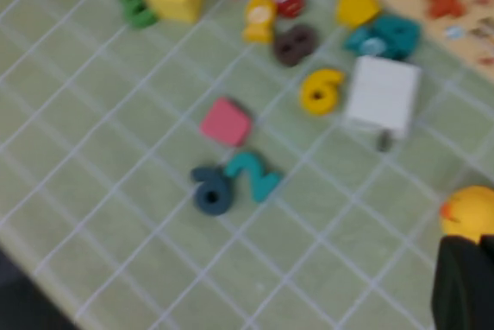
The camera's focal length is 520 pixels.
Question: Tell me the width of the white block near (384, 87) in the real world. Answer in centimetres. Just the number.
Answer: 5.1

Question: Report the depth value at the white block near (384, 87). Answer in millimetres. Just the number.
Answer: 414

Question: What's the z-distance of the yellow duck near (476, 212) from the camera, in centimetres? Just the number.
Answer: 37.0

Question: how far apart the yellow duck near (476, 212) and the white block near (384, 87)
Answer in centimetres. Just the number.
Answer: 11.5

